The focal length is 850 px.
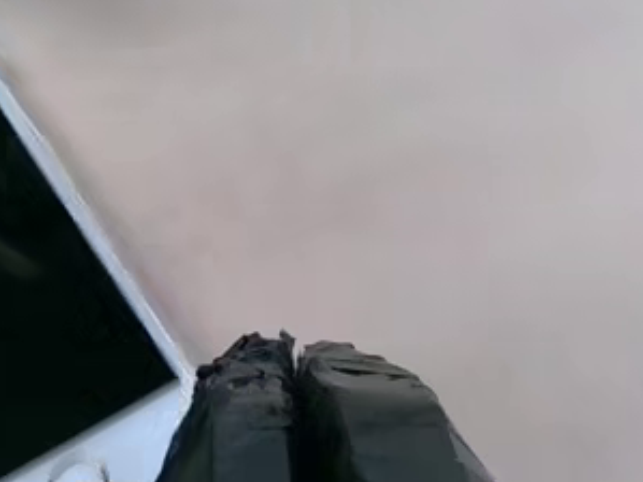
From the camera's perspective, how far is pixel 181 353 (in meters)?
0.162

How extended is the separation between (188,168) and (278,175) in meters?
0.020

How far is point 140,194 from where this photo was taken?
0.592ft

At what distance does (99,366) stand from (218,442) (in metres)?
0.094

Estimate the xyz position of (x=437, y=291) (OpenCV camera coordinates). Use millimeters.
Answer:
(22, 10, 171)

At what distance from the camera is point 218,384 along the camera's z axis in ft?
0.272

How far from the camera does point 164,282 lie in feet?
0.558

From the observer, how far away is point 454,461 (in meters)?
0.070

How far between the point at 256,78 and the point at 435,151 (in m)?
0.043

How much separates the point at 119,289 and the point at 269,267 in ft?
0.101

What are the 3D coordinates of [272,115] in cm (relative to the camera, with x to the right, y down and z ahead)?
(-1.1, -2.8, 19.1)

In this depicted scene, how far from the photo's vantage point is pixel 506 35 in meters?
0.204

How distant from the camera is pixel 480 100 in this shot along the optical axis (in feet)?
0.638

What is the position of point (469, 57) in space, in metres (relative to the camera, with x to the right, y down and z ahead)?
(0.032, -0.041, 0.200)

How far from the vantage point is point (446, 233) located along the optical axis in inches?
6.99

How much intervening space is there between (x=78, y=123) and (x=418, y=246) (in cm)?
8.0

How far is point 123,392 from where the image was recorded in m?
0.156
